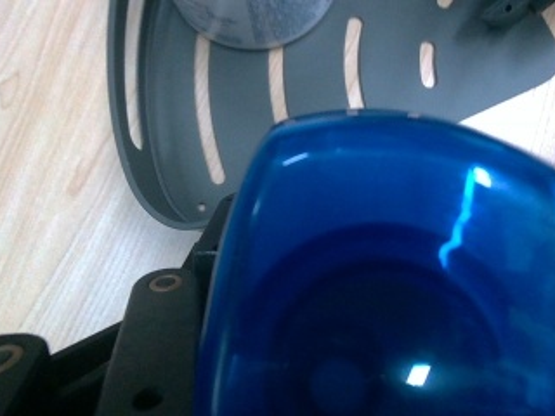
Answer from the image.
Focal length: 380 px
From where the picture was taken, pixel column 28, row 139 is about 21 centimeters away.
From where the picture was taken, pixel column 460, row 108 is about 19 centimeters away.
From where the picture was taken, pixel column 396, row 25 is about 20 centimeters away.
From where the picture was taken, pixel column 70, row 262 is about 20 centimeters away.
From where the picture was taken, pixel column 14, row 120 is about 21 centimeters away.
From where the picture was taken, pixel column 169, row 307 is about 7 centimeters away.
